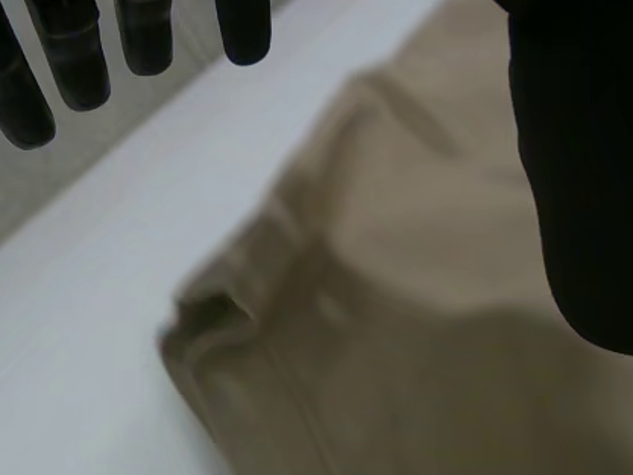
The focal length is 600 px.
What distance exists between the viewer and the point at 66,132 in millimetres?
603

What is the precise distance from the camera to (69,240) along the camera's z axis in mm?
506

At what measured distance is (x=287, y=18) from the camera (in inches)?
24.99

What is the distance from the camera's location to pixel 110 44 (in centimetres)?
60.1

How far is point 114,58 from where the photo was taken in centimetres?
60.7

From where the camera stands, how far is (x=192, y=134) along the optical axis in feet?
1.732
